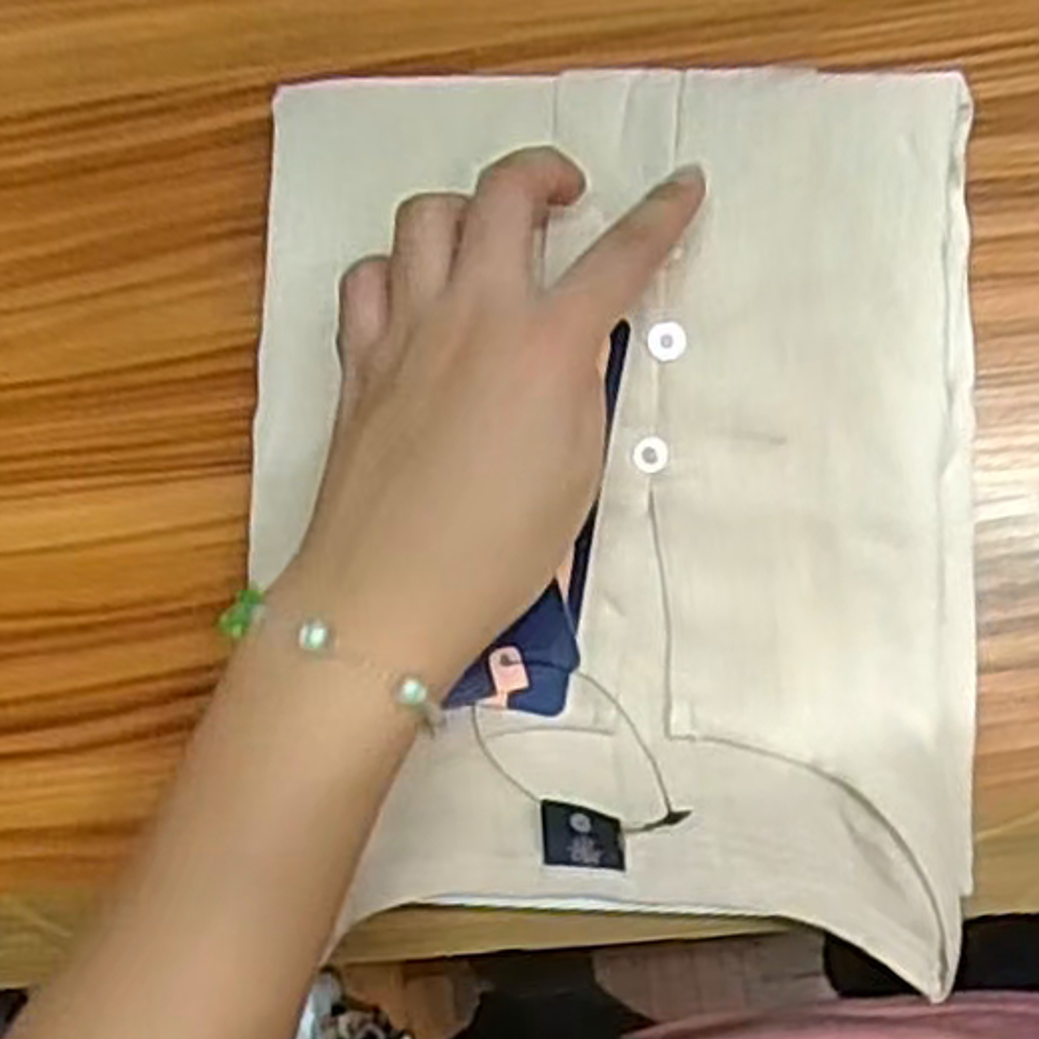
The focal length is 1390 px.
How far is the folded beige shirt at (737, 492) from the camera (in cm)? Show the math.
Endpoints: (615, 67), (609, 910)
Actual span ≈ 25.6 cm
Span in the image = sqrt((615 - 609)^2 + (910 - 67)^2) = 843 px
Depth = focal length * actual span / span in the image = 1390 * 25.6 / 843 = 42.2 cm
